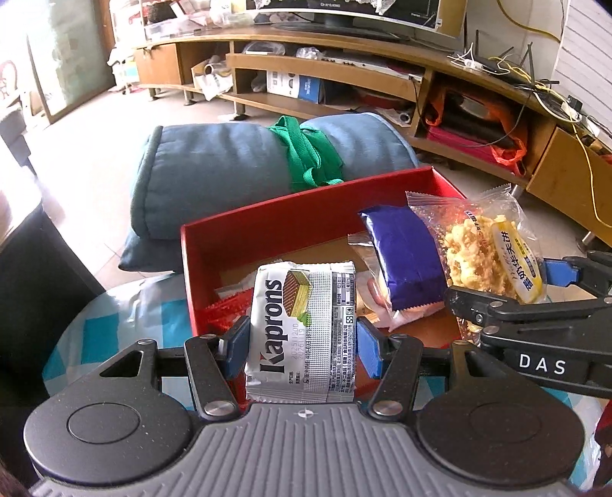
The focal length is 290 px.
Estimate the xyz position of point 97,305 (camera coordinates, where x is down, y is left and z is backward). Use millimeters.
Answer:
(53, 241, -263)

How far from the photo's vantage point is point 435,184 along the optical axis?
0.30 meters

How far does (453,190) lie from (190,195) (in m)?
0.27

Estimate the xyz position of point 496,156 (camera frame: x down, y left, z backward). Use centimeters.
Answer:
(-30.2, -55.8, -67.3)

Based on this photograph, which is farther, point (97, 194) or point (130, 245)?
point (97, 194)

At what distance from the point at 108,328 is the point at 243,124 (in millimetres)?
314

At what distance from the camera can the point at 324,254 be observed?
0.30 metres

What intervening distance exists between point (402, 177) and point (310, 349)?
225mm

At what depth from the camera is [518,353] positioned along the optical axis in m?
0.08

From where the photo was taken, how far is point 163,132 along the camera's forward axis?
301 millimetres

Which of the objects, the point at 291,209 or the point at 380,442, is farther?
the point at 291,209

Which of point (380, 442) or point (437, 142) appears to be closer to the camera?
point (380, 442)

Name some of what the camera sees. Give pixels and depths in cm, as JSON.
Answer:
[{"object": "bench", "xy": [96, 336], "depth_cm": 24.0}, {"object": "rolled blue cushion", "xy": [230, 172], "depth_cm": 27.8}, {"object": "purple packet", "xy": [406, 256], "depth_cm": 21.5}, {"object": "silver wafer packet", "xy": [302, 332], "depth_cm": 14.2}, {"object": "red box", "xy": [306, 214], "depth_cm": 27.9}, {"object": "green strap", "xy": [306, 153], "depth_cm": 32.4}]

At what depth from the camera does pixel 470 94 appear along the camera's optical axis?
2.091ft

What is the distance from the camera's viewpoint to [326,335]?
142 millimetres

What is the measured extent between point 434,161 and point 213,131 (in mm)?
830

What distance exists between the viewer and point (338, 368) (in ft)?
0.44

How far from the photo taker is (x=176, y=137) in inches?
11.59
